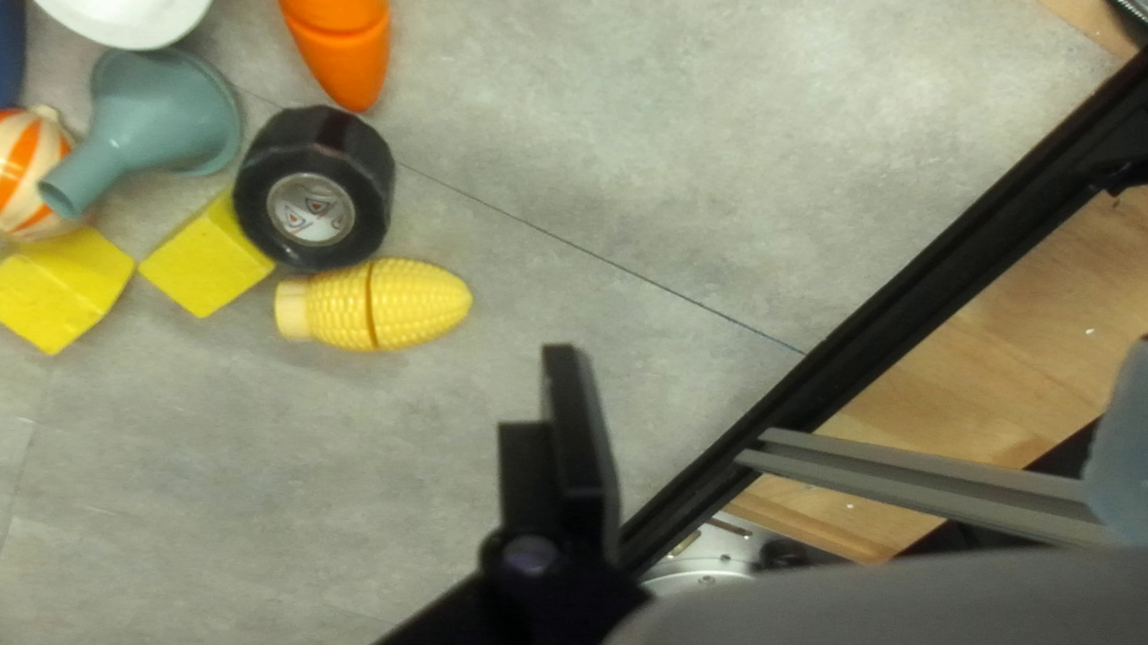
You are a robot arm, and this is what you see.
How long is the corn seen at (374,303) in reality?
Along its longest axis, the corn seen at (374,303) measures 0.080 meters.

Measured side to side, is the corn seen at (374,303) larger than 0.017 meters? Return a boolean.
True

